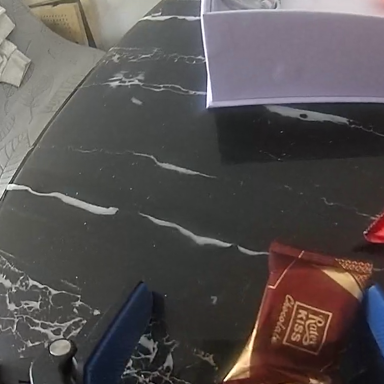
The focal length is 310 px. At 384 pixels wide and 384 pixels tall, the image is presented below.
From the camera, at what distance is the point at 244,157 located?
154 millimetres

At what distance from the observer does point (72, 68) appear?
719 mm

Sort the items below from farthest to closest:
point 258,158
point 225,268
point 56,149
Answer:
point 56,149 → point 258,158 → point 225,268

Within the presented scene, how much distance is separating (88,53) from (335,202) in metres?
0.809

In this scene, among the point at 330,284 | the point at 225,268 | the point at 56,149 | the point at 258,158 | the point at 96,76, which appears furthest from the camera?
the point at 96,76

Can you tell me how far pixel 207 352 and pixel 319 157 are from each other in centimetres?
10.6

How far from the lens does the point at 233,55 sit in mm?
146

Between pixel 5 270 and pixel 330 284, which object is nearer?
pixel 330 284

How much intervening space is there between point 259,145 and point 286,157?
0.052 ft

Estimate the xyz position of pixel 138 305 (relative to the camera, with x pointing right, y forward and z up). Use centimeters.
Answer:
(-2.0, 10.6, -4.0)

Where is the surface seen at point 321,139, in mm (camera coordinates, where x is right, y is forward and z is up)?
(67, 152, 28)

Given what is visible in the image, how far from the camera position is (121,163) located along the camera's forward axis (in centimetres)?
16.7

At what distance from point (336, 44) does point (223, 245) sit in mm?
114

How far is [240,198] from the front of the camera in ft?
0.468

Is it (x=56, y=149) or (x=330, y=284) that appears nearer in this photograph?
(x=330, y=284)

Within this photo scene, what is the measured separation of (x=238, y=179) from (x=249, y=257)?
0.130ft

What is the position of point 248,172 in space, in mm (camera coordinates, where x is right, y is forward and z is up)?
(27, 149, 9)

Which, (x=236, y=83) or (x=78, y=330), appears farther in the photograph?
(x=236, y=83)

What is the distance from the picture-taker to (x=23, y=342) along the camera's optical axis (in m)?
0.124

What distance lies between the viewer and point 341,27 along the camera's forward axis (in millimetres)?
123

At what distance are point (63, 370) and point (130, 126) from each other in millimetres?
142

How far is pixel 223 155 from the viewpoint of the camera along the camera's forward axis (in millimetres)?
157

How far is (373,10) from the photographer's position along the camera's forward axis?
21.8cm
